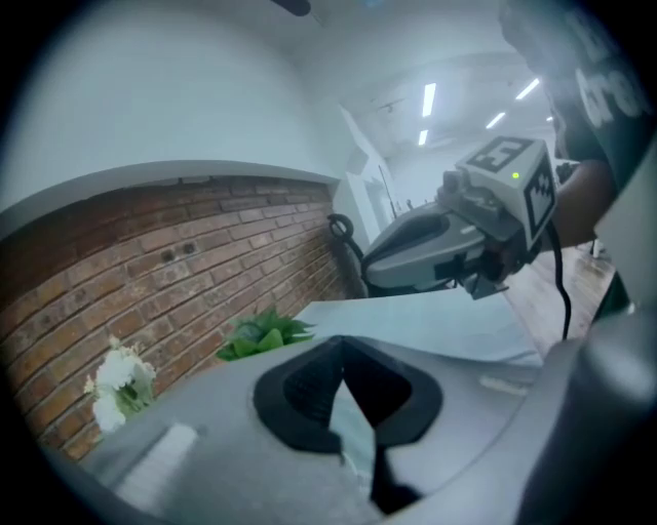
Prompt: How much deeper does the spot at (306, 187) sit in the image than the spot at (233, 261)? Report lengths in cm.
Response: 49.3

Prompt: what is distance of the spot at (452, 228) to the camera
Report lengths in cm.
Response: 11.7

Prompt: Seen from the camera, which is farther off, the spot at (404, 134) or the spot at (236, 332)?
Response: spot at (404, 134)

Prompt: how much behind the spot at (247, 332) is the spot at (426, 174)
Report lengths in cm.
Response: 407.5

